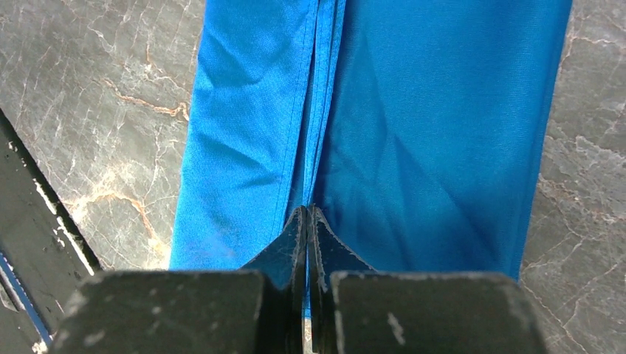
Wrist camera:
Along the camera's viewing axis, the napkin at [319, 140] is 0.154 m out.
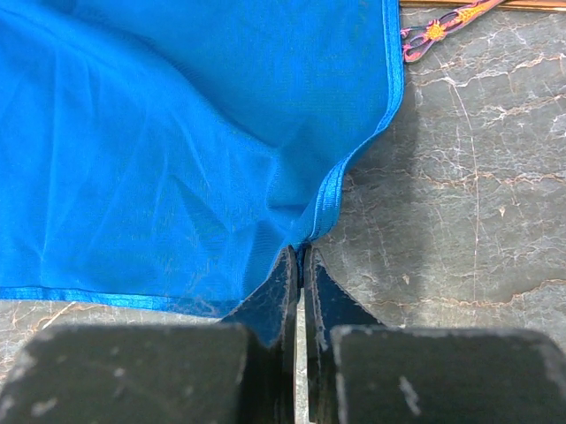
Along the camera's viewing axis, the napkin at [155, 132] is 0.247 m out.
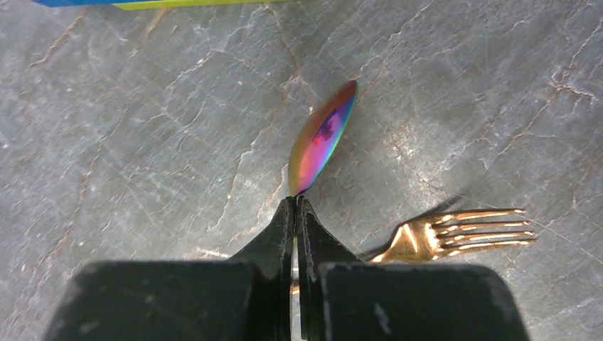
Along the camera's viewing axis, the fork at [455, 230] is 0.150 m out.
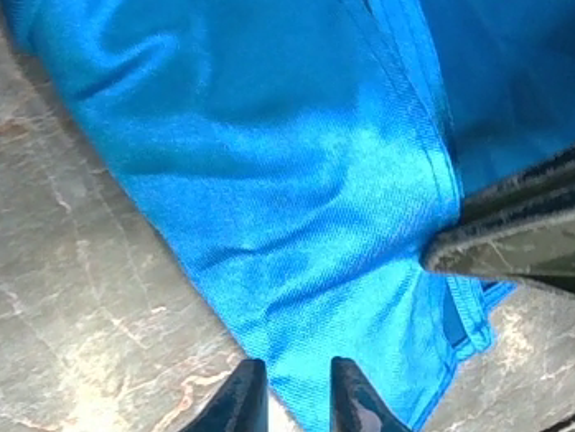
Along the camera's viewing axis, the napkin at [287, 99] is 0.157 m out.
